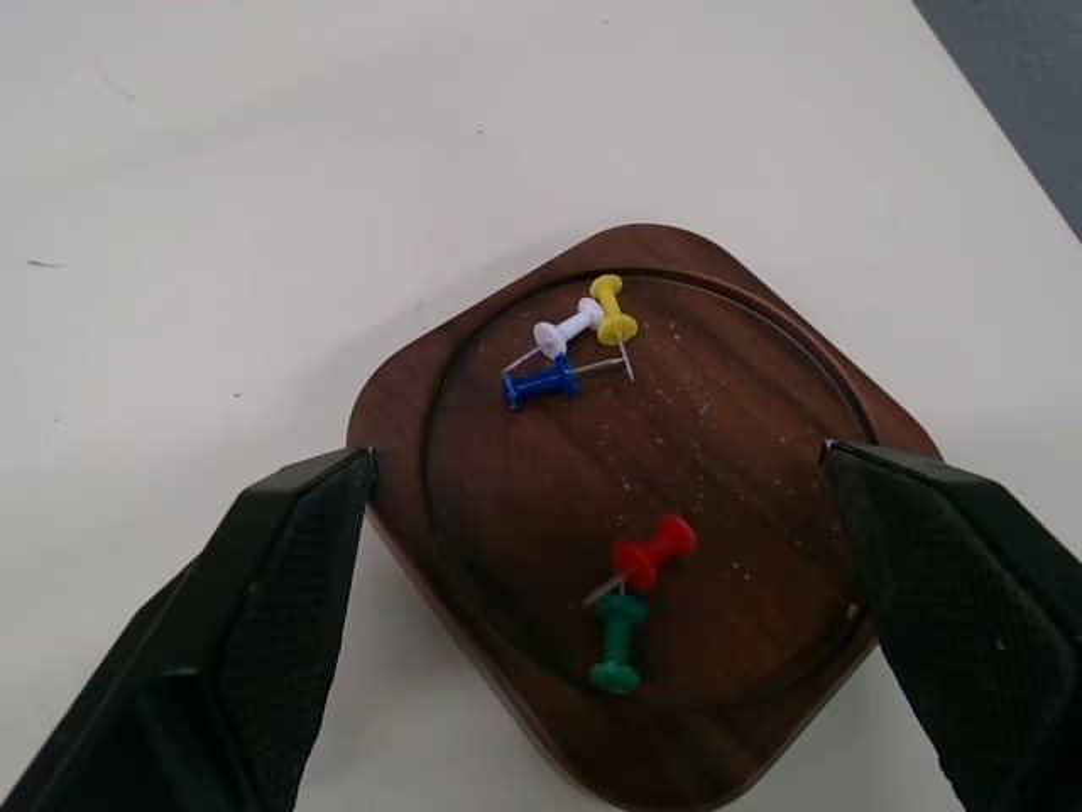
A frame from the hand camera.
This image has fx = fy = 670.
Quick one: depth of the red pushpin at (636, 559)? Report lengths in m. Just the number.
0.108
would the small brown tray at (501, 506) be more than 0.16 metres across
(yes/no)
No.
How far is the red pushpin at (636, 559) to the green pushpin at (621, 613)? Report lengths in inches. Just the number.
0.4
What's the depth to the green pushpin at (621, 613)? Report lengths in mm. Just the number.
104
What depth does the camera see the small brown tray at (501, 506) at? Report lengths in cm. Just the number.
11.7
